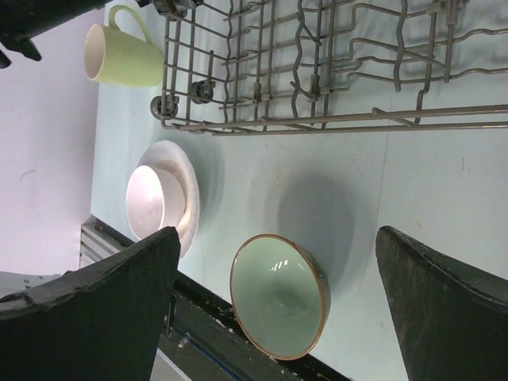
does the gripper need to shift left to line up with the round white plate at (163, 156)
yes

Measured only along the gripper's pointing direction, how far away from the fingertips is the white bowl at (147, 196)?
9.7 in

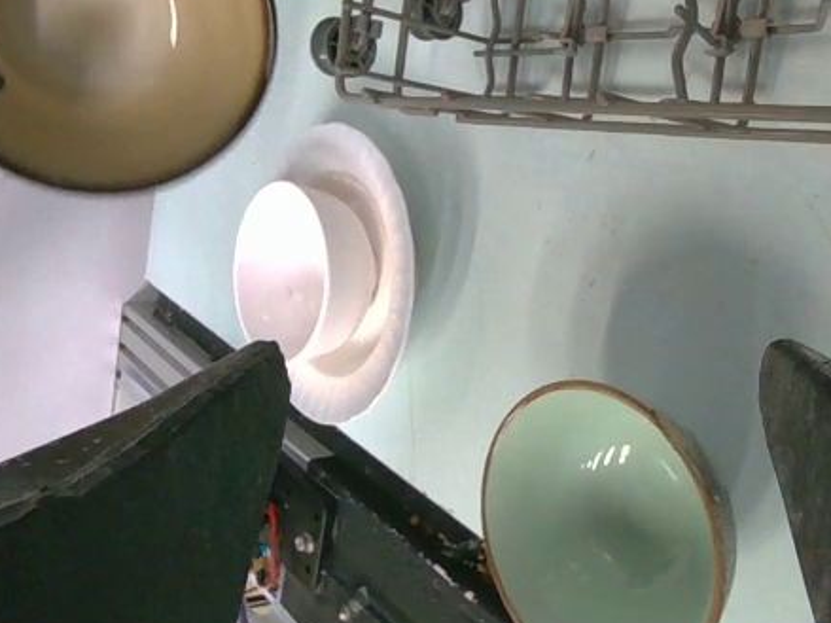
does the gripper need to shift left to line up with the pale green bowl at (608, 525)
no

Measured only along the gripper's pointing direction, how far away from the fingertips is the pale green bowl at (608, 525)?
2.3 in

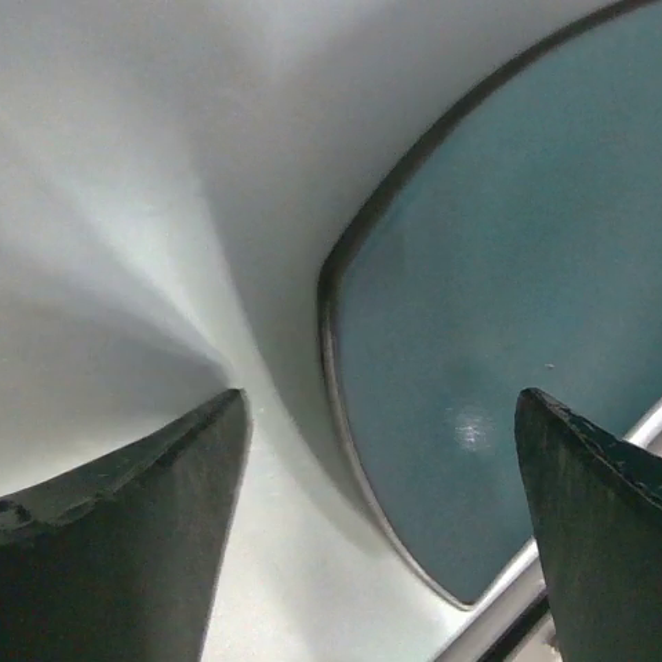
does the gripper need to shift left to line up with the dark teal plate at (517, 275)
no

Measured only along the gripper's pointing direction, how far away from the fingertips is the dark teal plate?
2.0 in

